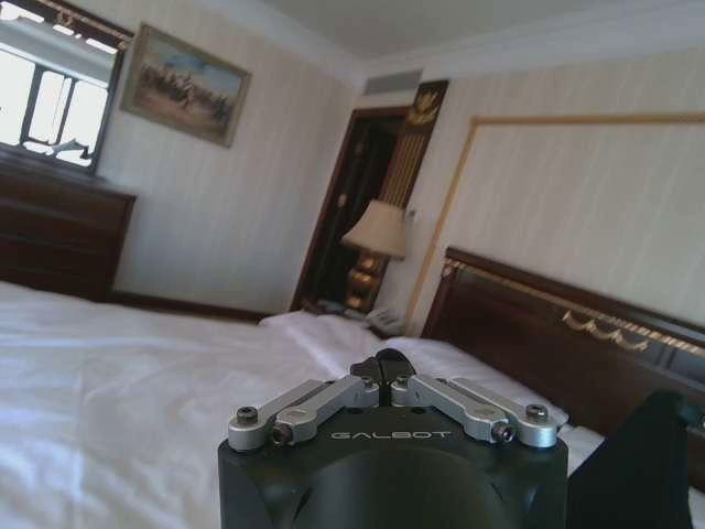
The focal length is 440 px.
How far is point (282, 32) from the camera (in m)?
3.470
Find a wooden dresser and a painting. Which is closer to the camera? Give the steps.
Wooden dresser: at (62, 225), depth ≈ 264.1 cm
Painting: at (182, 87), depth ≈ 319.5 cm
Depths: 264.1 < 319.5
Answer: wooden dresser
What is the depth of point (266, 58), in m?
3.462
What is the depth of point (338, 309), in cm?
275.1
